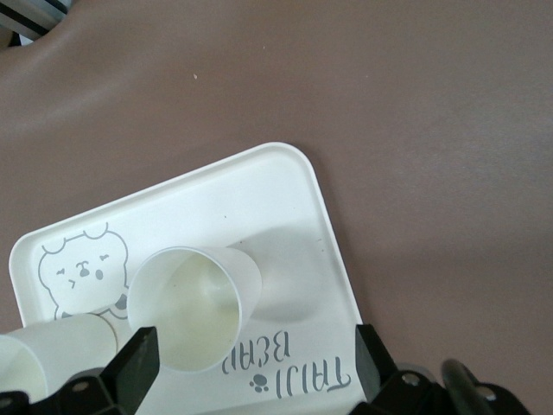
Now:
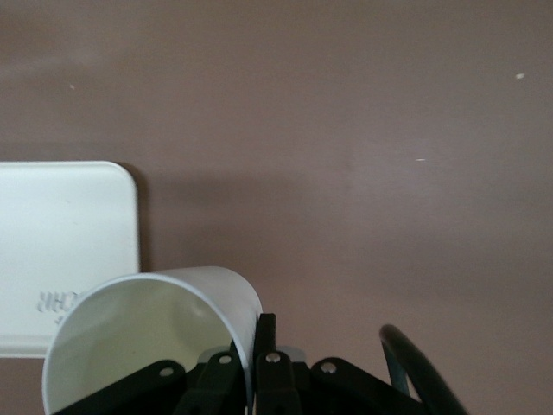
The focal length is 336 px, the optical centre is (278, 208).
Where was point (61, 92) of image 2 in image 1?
[185, 89]
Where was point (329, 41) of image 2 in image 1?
out of view
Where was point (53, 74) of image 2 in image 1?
[170, 72]
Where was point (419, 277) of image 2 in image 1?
out of view
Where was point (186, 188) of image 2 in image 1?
[376, 147]
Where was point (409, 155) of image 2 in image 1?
out of view
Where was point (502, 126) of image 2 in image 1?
out of view
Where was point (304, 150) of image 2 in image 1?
[538, 33]
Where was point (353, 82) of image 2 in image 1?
out of view
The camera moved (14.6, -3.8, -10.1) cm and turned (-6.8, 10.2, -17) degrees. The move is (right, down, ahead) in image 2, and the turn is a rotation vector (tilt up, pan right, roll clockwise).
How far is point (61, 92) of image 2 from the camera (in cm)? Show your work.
Same point in image 1: (185, 89)
Lens distortion: small
With the camera's turn undone = (185, 89) rotated by (6.8, -10.2, 17) degrees = (161, -1)
Shift in x = 161 - 61 = 100 px
Pixels from centre = 161 - 278 = -117 px
Depth = (focal length * move right - pixels from centre * move ahead) / shift = (336 * 14.6 - (-117) * (-10.1)) / 100 = (4905.6 - 1181.7) / 100 = 3723.9 / 100 = 37.2 cm
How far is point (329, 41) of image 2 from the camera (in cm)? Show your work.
Same point in image 1: out of view, so can't triangulate
Estimated depth ~ 34.5 cm
